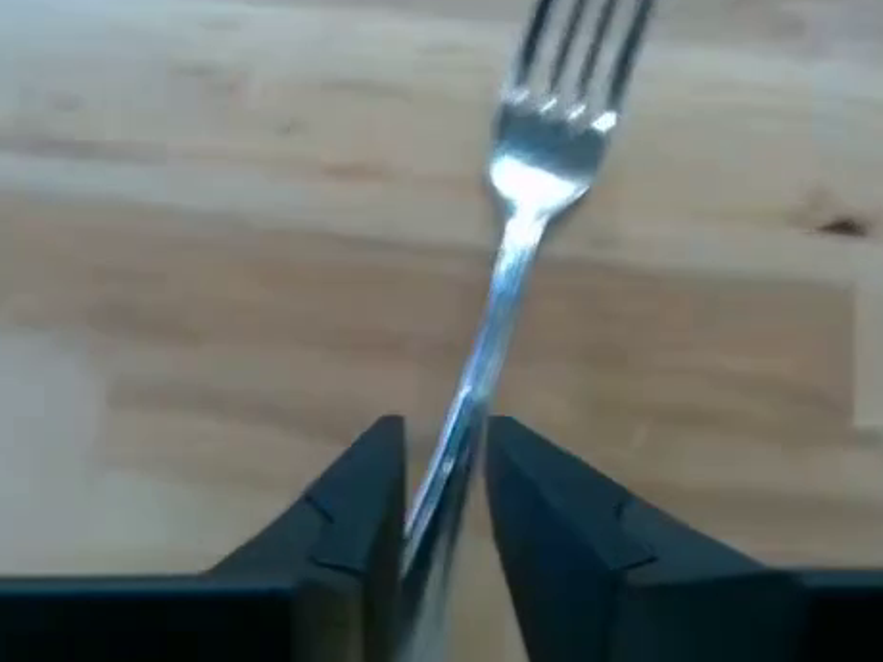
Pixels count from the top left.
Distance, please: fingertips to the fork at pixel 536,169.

Looks like 7.0 centimeters.

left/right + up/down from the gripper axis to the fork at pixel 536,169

Move 2.2 centimeters right and 4.1 centimeters up.

